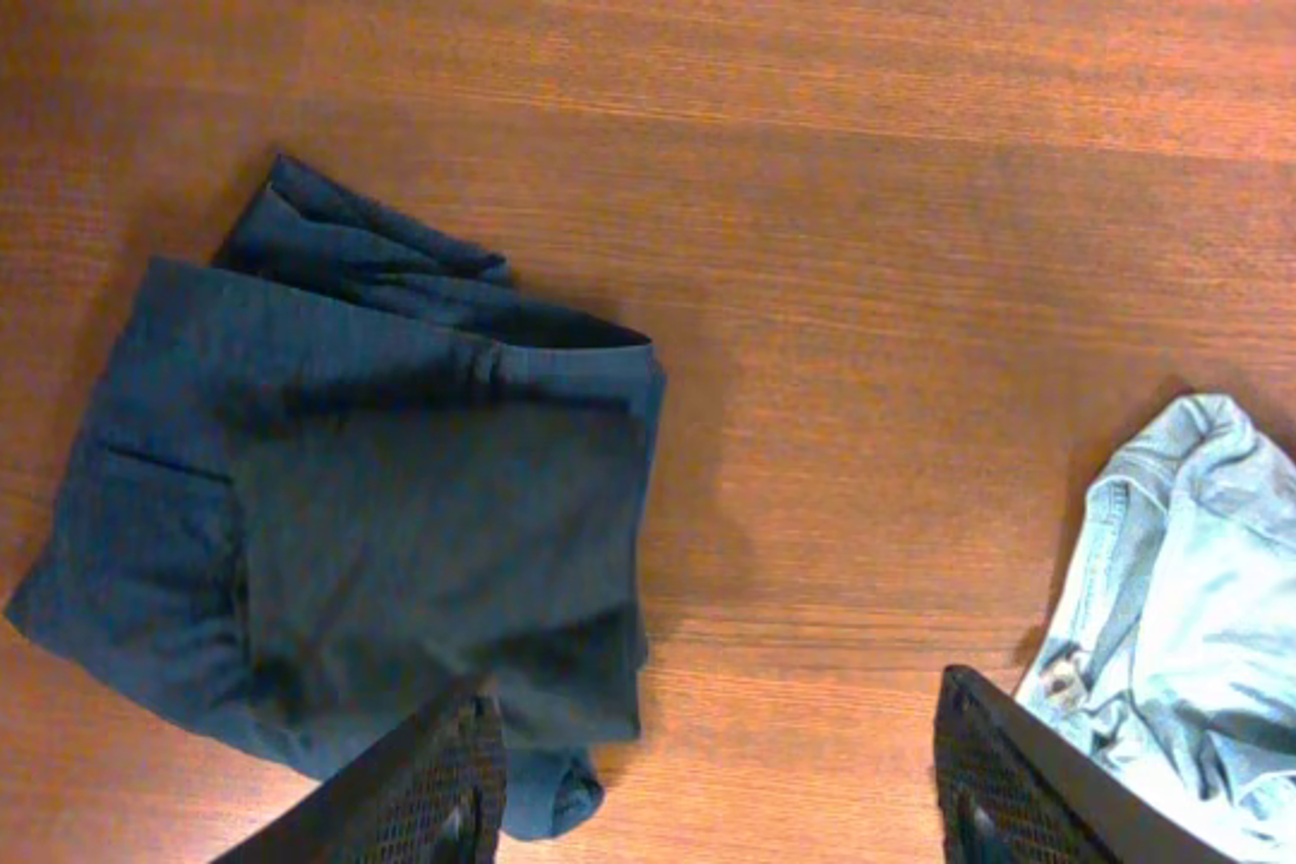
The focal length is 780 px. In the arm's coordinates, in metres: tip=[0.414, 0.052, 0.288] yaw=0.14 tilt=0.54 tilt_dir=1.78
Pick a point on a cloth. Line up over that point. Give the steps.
Cloth: pixel (1258, 673)
Going straight down, the gripper lands at: (748, 547)
Offset right in the image ≈ 0.248 m
Offset up in the image ≈ -0.058 m
Image right, in the arm's axes = (cos(yaw), sin(yaw)) = (cos(0.14), sin(0.14)) = (0.990, 0.140)
Image up, in the arm's axes = (-sin(yaw), cos(yaw)) = (-0.140, 0.990)
Move = offset right × image right + offset up × image up = 0.248 × (0.990, 0.140) + (-0.058) × (-0.140, 0.990) = (0.254, -0.023) m
Goal = tip + move = (0.414, 0.052) + (0.254, -0.023) = (0.668, 0.029) m
Distance to move = √(0.254² + (-0.023)²) = 0.255 m
Lined up to begin with (within 0.02 m)? 0.255 ≥ 0.02, so no
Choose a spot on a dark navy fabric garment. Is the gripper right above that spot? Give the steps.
Dark navy fabric garment: pixel (342, 385)
Going straight down, the gripper lands at: (748, 547)
Offset right in the image ≈ -0.182 m
Offset up in the image ≈ 0.073 m
Image right, in the arm's axes = (cos(yaw), sin(yaw)) = (cos(0.14), sin(0.14)) = (0.990, 0.140)
Image up, in the arm's axes = (-sin(yaw), cos(yaw)) = (-0.140, 0.990)
Move = offset right × image right + offset up × image up = -0.182 × (0.990, 0.140) + 0.073 × (-0.140, 0.990) = (-0.190, 0.047) m
Goal = tip + move = (0.414, 0.052) + (-0.190, 0.047) = (0.224, 0.099) m
Distance to move = √((-0.190)² + 0.047²) = 0.196 m
Lined up (within 0.02 m)? 0.196 ≥ 0.02, so no
